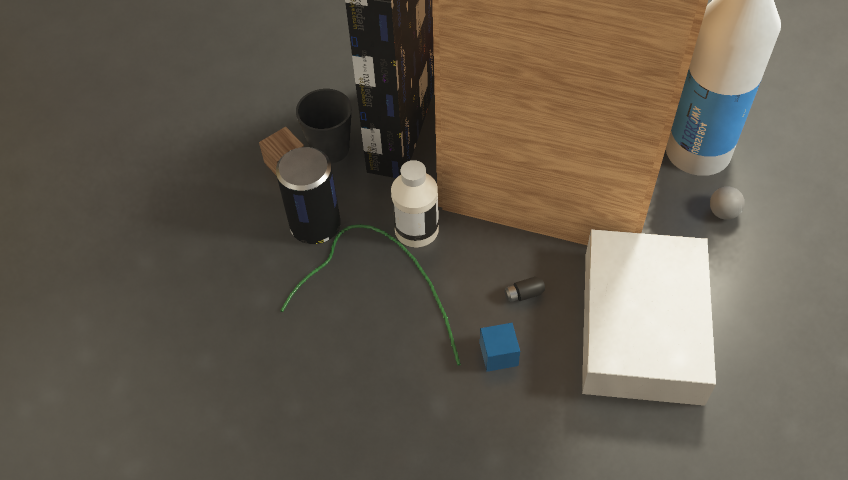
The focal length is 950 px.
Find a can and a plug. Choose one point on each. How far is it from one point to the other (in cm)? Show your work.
Can: at (309, 195), depth ≈ 111.9 cm
Plug: at (525, 289), depth ≈ 113.6 cm
Gap in the image plane ≈ 28.1 cm
Depth gap = 113.6 - 111.9 = 1.7 cm
Distance = √(gap in the image plane² + depth gap²) = √(28.1² + 1.7²) = 28.2 cm
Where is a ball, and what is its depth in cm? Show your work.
Pixel: (727, 203)
Edges: (710, 203), (744, 203)
Span in pixels = 744 - 710 = 34 px
Physical span ≈ 4.1 cm
Depth = focal length × physical span / span in pixels = 950 × 4.1 / 34 = 114.6 cm
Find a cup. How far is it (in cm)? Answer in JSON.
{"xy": [325, 116], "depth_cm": 128.1}
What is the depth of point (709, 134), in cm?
118.6
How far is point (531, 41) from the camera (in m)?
0.946
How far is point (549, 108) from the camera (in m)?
1.015
